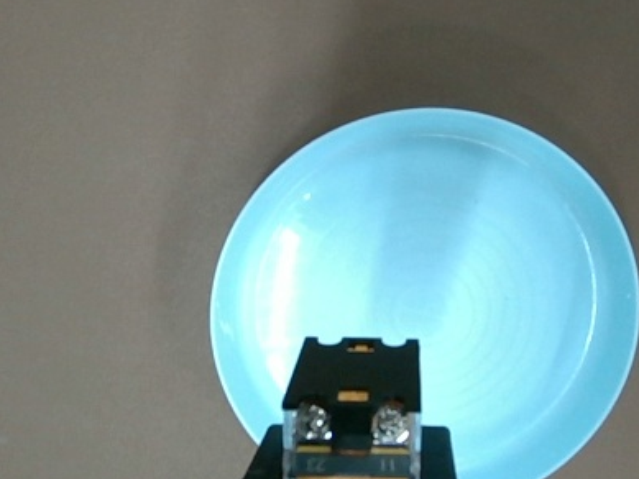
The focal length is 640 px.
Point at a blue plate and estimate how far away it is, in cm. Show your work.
Position in the image: (441, 227)
Edge pixels: (225, 245), (637, 337)
Apparent size = sqrt((637 - 225)**2 + (337 - 245)**2) = 422 px
Actual size ~ 18.0 cm
Depth = focal length * actual size / apparent size = 640 * 18.0 / 422 = 27.3 cm
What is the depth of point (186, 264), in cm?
27.9
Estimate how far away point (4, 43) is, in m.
0.25
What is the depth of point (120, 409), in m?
0.29
